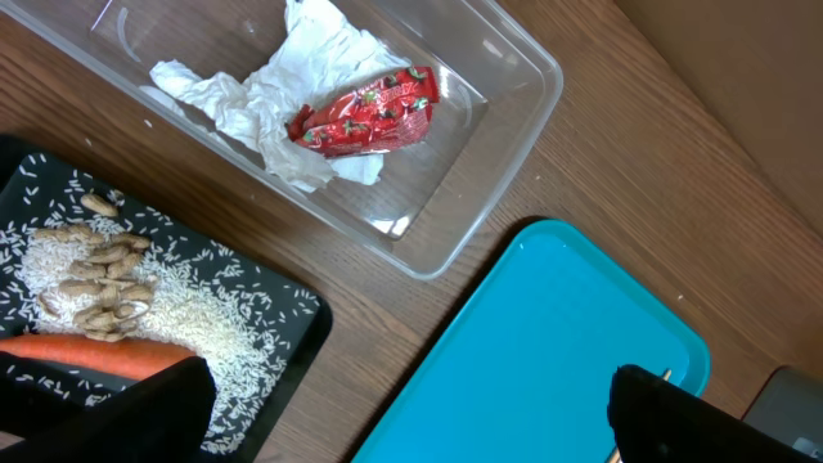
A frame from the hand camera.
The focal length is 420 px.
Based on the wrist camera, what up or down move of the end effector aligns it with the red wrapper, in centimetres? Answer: up: 1.1
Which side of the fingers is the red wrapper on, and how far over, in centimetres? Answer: left: 2.8
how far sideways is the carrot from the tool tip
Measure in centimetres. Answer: left: 21.7
